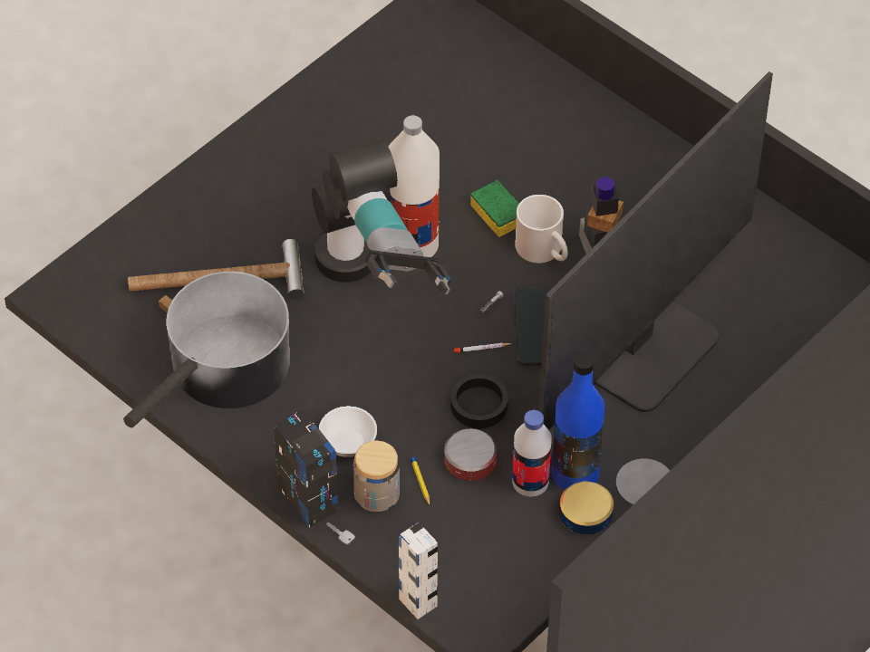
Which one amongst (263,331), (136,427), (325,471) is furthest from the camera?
(136,427)

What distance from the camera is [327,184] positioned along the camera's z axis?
181.24 inches

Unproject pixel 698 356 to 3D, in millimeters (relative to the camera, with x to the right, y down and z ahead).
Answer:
(438, 50, 4753)

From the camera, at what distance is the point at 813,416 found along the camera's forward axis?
4.397m

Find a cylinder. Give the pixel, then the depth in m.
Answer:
(604,188), 4.746 m

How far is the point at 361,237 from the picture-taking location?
4.821m

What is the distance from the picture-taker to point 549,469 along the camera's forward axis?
4578 mm

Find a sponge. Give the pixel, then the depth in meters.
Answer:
(496, 207), 4.919 meters

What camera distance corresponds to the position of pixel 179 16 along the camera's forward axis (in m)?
6.464

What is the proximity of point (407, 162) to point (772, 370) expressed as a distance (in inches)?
27.49

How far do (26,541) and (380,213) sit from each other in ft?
4.687

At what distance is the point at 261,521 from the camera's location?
221.59 inches

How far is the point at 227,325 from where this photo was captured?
4.796m

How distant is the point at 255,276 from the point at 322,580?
3.313 ft

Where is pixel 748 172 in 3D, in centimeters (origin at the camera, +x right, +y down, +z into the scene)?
(51.6, -25.3, 471.5)

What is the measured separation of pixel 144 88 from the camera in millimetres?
6330

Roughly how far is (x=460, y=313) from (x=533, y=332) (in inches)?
5.11

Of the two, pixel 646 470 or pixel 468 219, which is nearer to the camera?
pixel 646 470

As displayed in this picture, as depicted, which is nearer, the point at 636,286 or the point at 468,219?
the point at 636,286
